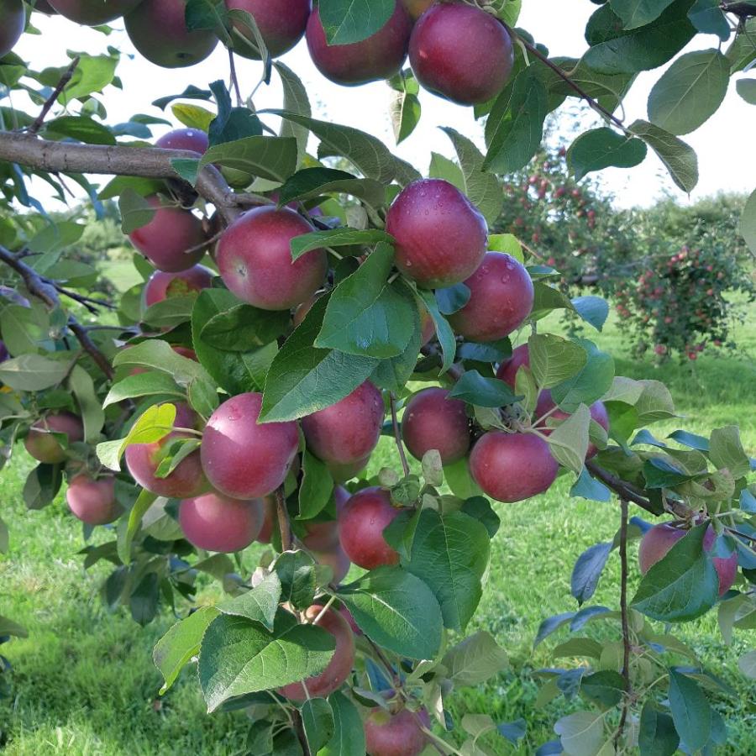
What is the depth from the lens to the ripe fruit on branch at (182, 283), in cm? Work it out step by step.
Opposite edges: (143, 297), (214, 276)
Physical span across the view ≈ 9.0 cm
Span in the image = √((214 − 143)² + (297 − 276)²) = 74 px
Focal length ≈ 790 px
Depth = focal length × physical span / span in the image = 790 × 9.0 / 74 = 96.1 cm
